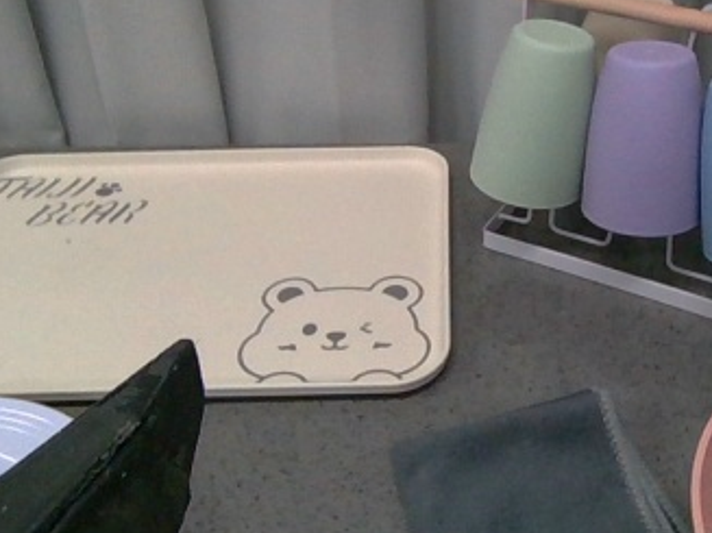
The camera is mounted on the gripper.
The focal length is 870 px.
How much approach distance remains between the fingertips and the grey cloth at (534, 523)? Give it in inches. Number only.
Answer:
7.9
